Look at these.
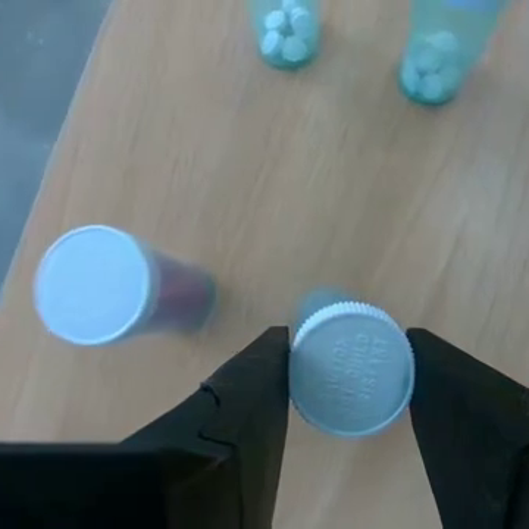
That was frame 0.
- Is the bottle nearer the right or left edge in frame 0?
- right
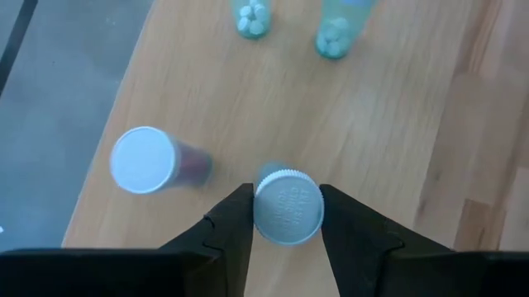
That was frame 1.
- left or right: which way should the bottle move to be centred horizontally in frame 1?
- left
